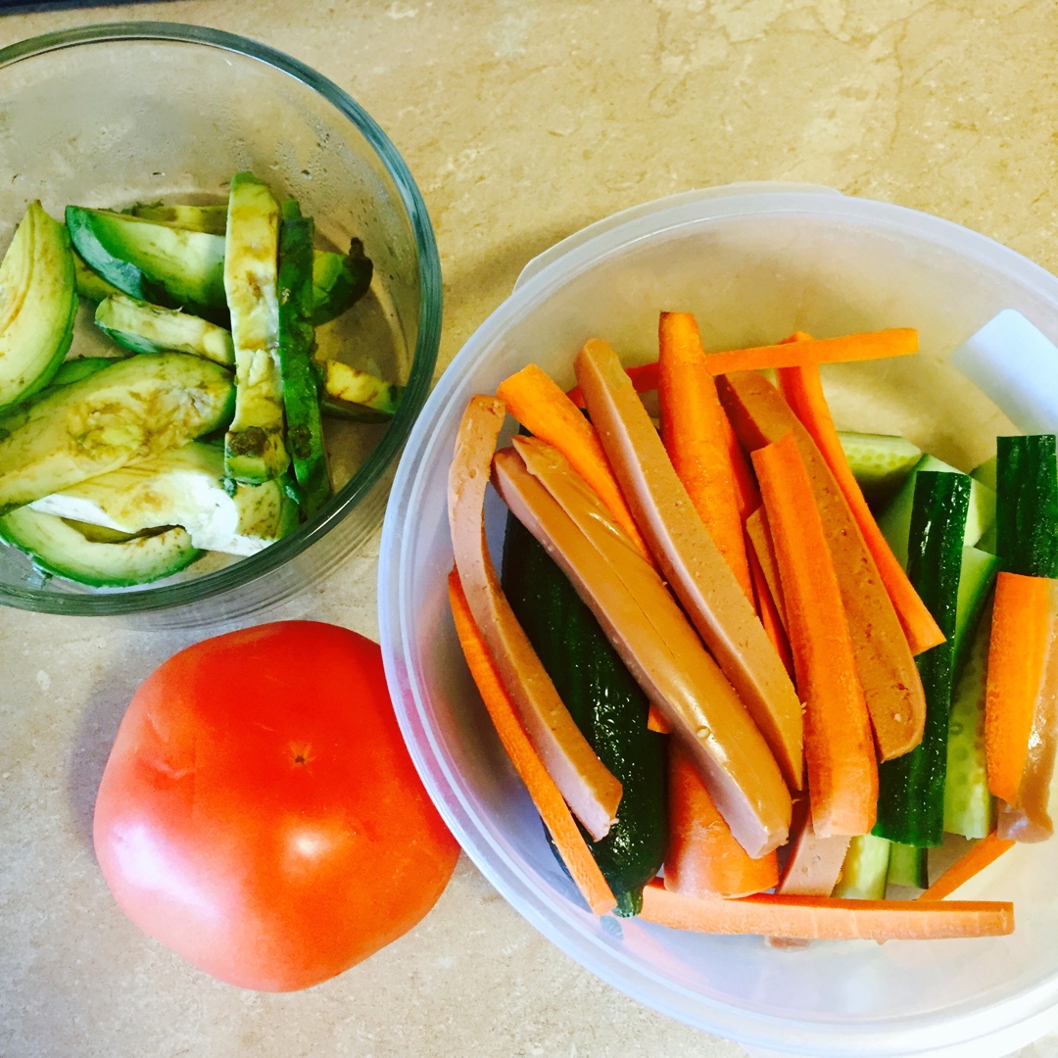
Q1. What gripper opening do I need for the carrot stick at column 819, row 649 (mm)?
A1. Approximately 13 millimetres.

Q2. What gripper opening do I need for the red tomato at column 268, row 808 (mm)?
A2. Approximately 87 millimetres.

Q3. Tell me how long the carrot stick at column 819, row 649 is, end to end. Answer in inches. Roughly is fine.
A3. Approximately 4 inches.

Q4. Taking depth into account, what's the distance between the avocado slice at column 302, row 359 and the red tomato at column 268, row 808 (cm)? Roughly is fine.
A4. Approximately 11 centimetres.

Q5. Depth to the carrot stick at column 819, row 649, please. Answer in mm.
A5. Approximately 277 millimetres.

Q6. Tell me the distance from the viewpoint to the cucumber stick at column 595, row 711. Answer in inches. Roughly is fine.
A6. Approximately 11 inches.

